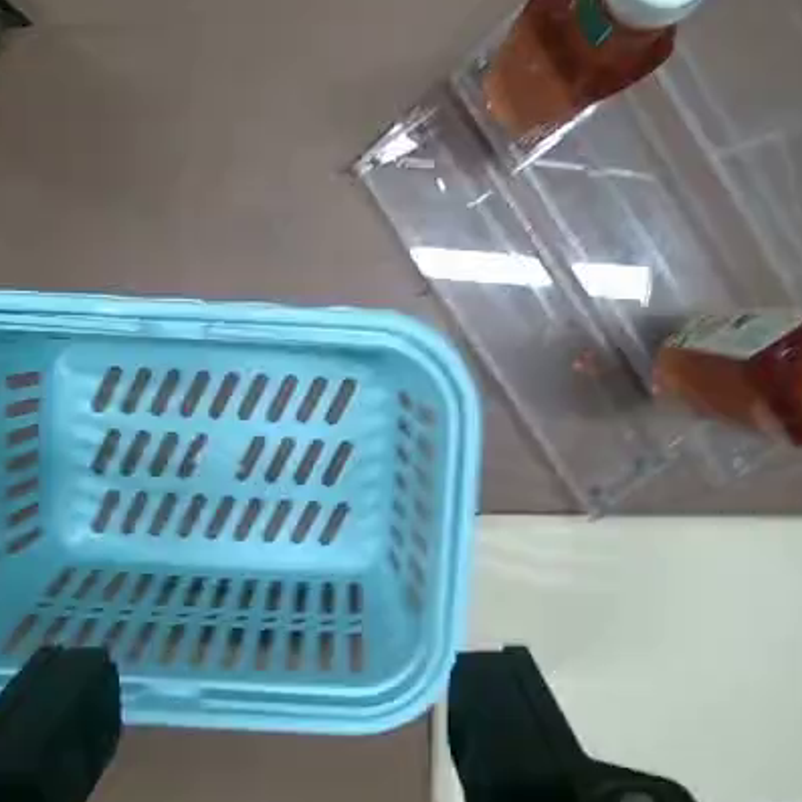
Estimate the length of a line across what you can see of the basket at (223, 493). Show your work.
Physical span ≈ 23.0 cm
Edge pixels: (158, 722), (180, 302)
Span in the image = √((180 − 158)² + (722 − 302)²) = 421 px
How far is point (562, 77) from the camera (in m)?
0.359
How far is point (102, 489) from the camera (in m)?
0.594
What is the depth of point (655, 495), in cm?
59.2
